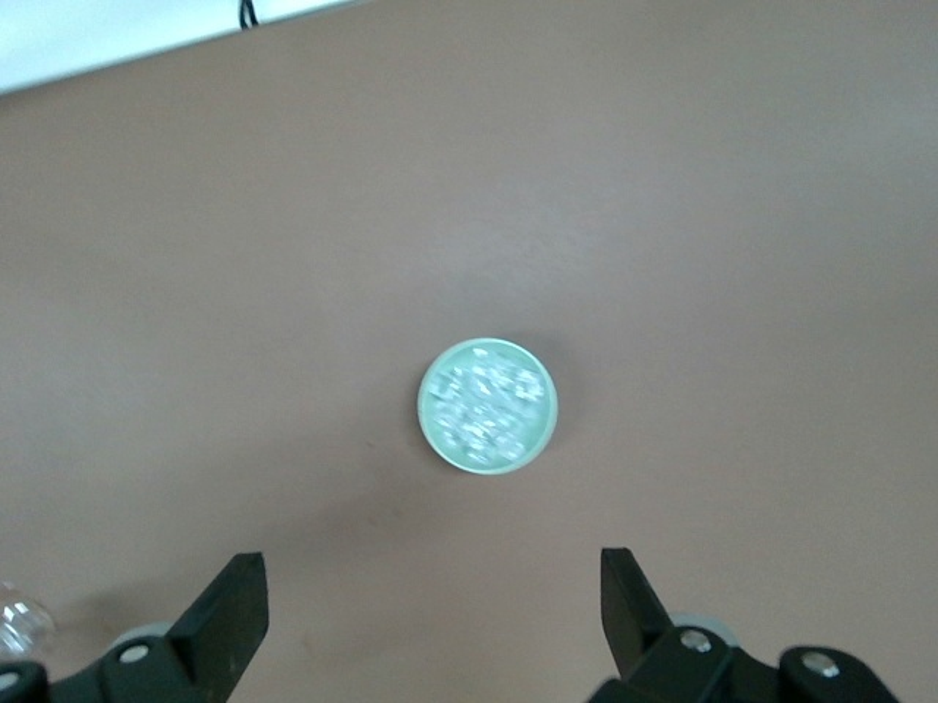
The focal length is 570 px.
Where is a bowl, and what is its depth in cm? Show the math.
Location: (487, 406)
Opposite edges: (438, 356), (537, 455)
Size in pixels = √((537 − 438)² + (455 − 356)²) = 140 px
True size ≈ 13.8 cm
Depth = focal length × true size / size in pixels = 570 × 13.8 / 140 = 56.2 cm
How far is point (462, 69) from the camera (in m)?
0.589
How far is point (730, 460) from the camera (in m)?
0.626
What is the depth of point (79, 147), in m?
0.576
